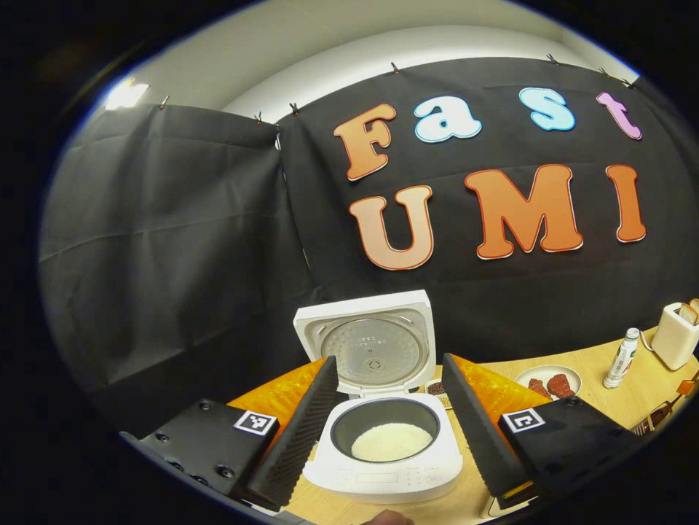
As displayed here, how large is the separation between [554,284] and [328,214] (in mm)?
895

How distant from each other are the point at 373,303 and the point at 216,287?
552 millimetres

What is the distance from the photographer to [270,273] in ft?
2.842

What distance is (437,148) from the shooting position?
0.634m

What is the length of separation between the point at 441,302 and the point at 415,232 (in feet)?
0.914

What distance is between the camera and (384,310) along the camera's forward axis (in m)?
0.346

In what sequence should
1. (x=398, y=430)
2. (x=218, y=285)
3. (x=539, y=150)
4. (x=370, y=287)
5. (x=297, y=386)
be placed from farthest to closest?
(x=370, y=287), (x=218, y=285), (x=539, y=150), (x=398, y=430), (x=297, y=386)

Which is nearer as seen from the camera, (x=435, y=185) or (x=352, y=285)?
(x=435, y=185)

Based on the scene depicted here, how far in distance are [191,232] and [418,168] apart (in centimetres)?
77.0

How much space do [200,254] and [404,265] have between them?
0.687 m

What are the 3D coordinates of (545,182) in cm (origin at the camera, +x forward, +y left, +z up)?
(44.0, -53.3, 26.1)

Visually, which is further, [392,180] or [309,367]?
[392,180]

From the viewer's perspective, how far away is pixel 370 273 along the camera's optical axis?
2.994 ft

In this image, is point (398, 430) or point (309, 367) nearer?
point (309, 367)

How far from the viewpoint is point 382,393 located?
426 mm

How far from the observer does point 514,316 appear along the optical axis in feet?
1.891

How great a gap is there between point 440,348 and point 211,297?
80.3 centimetres

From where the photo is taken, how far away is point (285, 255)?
3.147 feet

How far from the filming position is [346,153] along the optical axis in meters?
0.850

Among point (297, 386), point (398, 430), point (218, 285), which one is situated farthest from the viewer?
point (218, 285)

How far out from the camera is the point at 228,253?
71.6 centimetres

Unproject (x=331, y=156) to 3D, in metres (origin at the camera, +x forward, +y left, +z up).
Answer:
(0.892, 0.090, 0.505)

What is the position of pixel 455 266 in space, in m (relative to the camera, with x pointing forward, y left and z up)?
(0.676, -0.331, -0.014)
